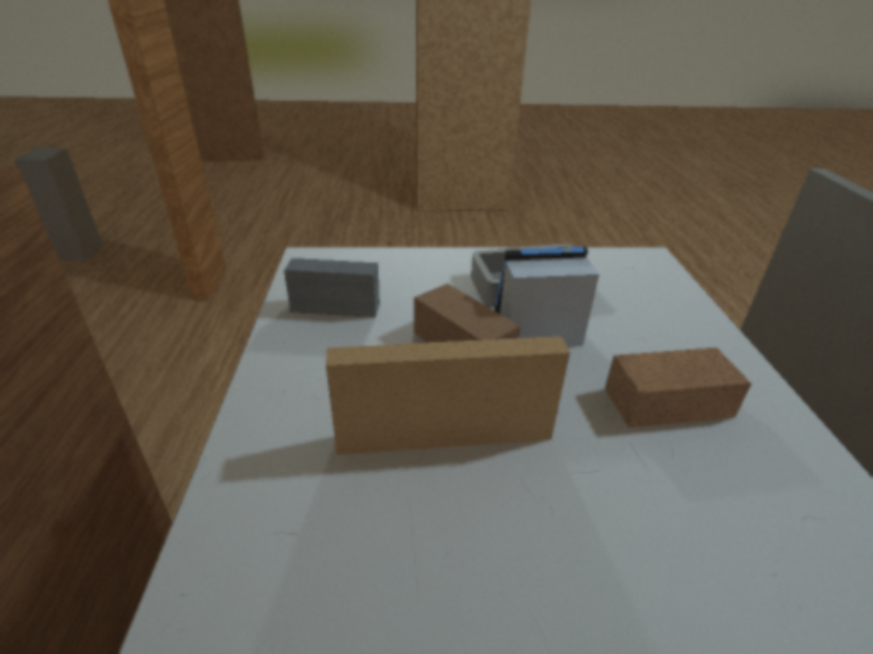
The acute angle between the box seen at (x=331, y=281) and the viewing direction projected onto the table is 87 degrees.
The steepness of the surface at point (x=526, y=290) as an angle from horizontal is 90 degrees.
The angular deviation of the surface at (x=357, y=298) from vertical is 0 degrees.
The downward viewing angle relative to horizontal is 35 degrees.
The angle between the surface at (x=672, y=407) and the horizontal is 90 degrees.
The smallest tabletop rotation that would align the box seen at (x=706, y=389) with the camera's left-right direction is 9 degrees.
